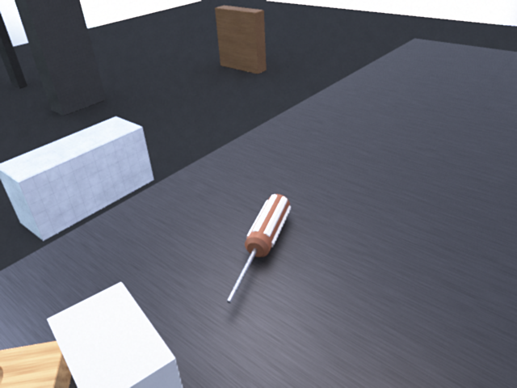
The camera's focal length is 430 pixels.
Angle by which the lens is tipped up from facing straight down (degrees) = 56
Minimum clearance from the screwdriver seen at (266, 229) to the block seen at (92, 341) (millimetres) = 57
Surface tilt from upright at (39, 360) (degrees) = 90
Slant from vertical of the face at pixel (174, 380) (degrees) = 0
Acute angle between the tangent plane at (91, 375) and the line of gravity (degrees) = 90
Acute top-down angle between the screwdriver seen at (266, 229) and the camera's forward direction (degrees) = 21
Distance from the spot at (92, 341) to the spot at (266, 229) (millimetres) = 156
